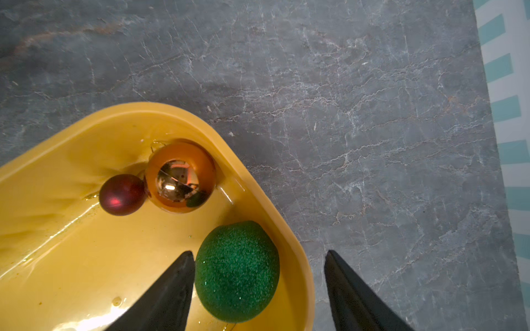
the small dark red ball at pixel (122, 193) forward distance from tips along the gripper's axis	4 cm
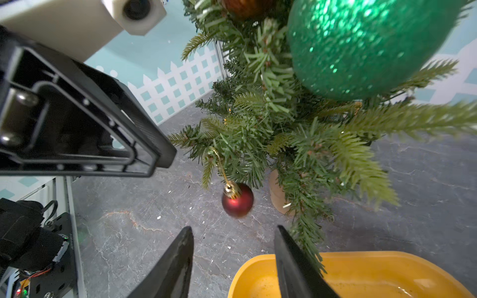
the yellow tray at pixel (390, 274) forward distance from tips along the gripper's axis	6 cm
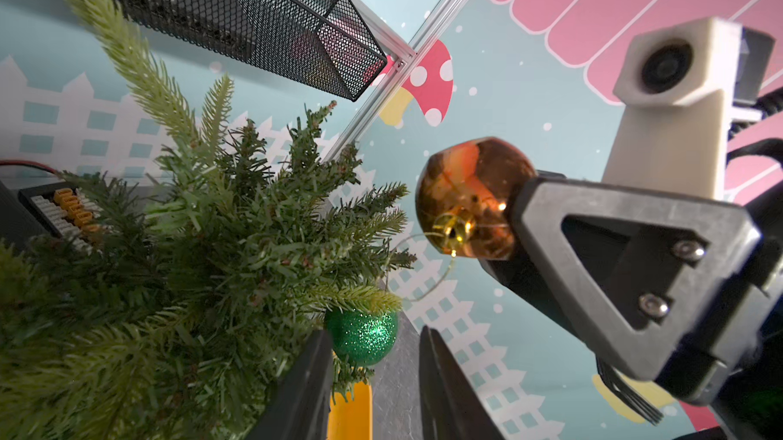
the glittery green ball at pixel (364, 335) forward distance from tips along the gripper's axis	8 cm
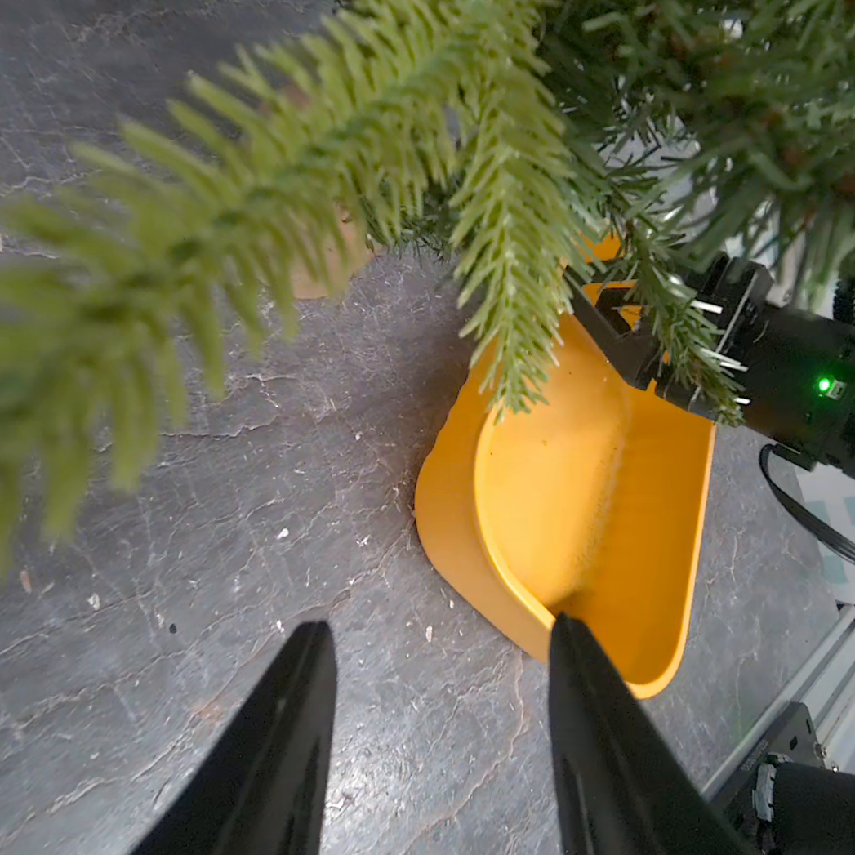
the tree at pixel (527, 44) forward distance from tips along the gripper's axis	6 cm
